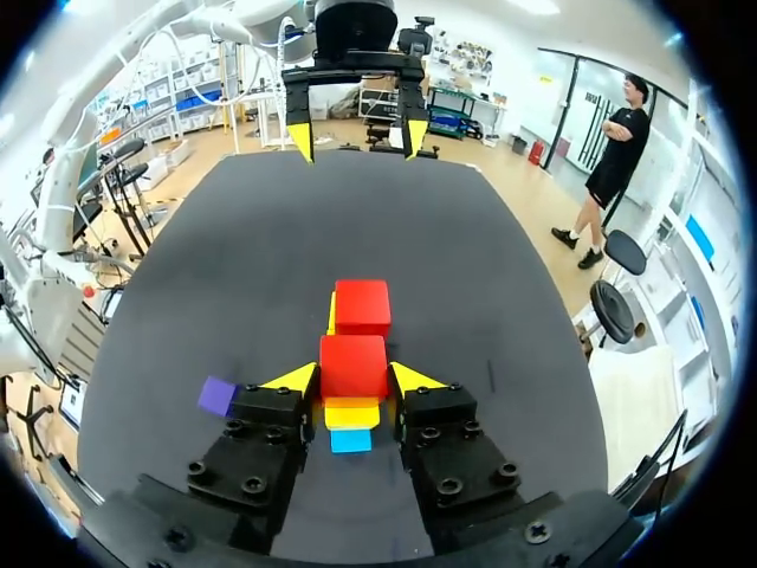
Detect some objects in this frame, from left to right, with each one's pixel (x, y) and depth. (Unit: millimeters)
1. purple cube: [215, 397]; 165 mm
2. blue cube: [342, 440]; 157 mm
3. blue storage bin: [447, 120]; 3288 mm
4. black trash can: [519, 144]; 3449 mm
5. red fire extinguisher: [535, 155]; 3287 mm

